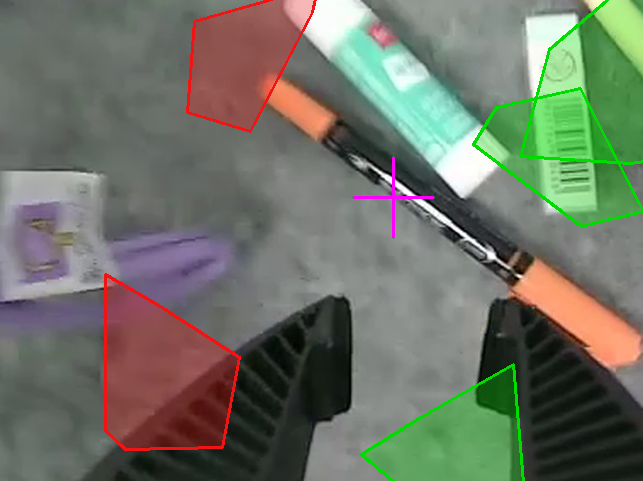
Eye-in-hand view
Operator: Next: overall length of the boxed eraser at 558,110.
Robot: That's around 2.4 inches.
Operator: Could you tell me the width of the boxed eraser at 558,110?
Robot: Probably around 0.6 inches.
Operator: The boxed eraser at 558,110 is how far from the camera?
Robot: It's about 8.8 inches away.
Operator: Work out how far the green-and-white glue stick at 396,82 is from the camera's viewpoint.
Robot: It's about 8.8 inches away.
